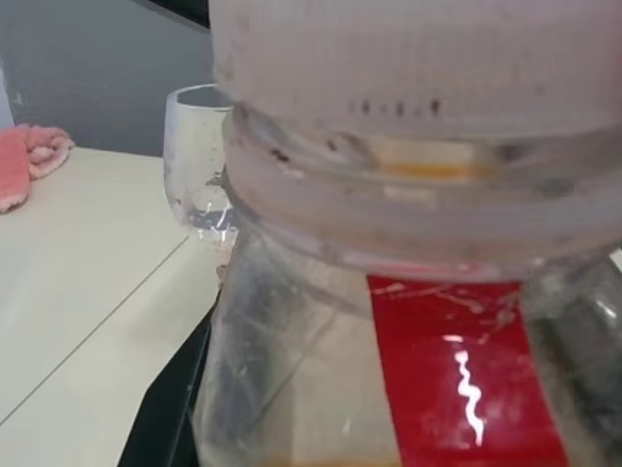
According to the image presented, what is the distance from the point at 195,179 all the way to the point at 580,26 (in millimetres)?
263

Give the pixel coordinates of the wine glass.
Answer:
(200,155)

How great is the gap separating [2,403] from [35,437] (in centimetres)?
3.8

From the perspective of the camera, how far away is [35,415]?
0.329 m

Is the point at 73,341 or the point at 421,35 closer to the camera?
the point at 421,35

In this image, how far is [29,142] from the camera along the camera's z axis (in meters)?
0.649

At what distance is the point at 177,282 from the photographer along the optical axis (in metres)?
0.452

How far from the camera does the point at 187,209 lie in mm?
324

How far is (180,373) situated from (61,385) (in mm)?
316

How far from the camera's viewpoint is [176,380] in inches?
2.90

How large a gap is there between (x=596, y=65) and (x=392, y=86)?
2.8 cm

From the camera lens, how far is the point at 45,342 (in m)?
0.385

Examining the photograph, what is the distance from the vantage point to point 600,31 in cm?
7.1

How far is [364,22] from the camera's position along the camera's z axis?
0.075 metres

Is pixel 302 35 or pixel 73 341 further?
pixel 73 341

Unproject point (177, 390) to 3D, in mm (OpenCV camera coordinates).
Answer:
(-16, 19, 72)

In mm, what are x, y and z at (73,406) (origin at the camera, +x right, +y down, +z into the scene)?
(-136, 100, 336)
